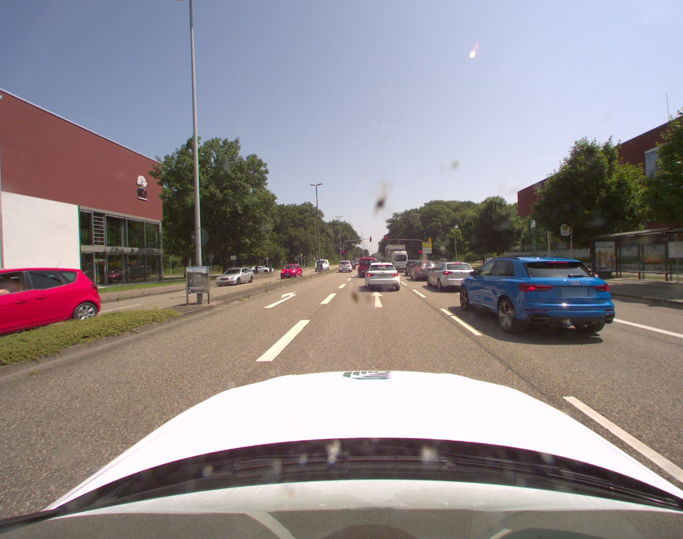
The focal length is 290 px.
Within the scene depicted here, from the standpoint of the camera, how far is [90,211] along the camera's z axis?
92.9ft

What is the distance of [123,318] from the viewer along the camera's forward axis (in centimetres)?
668

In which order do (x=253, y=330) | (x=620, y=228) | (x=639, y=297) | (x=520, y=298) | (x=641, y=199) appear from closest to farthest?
(x=520, y=298), (x=253, y=330), (x=639, y=297), (x=641, y=199), (x=620, y=228)

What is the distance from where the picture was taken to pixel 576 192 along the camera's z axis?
16.9 metres

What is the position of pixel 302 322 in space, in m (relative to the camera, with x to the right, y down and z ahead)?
(-0.92, 1.30, 7.44)

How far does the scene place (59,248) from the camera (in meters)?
25.8

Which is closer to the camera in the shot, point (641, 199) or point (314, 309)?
point (314, 309)

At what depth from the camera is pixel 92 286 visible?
8565 mm

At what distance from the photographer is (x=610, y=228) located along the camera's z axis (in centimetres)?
1549

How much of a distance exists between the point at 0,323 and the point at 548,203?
24278mm

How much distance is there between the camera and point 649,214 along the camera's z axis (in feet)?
39.0

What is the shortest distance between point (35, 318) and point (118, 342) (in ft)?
9.03

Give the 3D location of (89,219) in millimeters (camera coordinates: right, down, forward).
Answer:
(-22701, -4578, 28409)

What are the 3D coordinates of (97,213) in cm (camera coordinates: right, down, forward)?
(-2268, -523, 2922)

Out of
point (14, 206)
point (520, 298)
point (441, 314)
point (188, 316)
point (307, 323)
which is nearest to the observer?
point (520, 298)

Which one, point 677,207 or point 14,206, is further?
point 14,206

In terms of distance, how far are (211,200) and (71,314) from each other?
24.2m

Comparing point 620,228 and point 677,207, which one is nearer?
point 677,207

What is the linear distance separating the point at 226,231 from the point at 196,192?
24948 millimetres

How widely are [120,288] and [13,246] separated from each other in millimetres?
21192

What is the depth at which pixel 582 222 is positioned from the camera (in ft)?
53.2

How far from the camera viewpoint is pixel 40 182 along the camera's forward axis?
2437 cm

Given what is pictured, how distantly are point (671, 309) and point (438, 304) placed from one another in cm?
656
